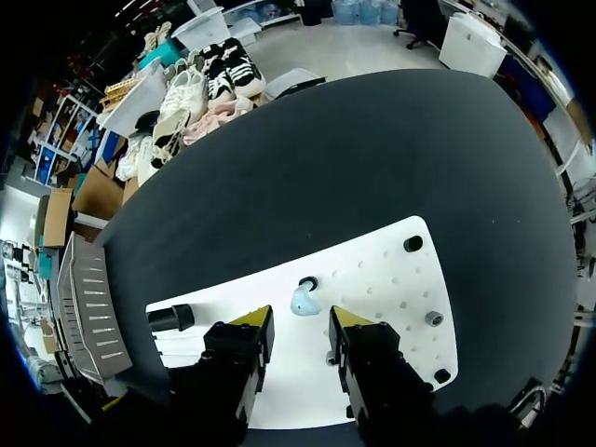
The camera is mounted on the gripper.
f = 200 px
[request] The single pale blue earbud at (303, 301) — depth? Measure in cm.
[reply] about 10.5cm
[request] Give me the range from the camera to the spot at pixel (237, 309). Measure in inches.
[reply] about 5.8in
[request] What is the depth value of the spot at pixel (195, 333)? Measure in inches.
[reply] about 5.9in
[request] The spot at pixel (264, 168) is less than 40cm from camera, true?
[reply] yep
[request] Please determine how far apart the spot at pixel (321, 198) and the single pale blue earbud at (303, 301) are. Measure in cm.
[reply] about 8.5cm
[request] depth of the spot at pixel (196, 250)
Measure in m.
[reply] about 0.171m
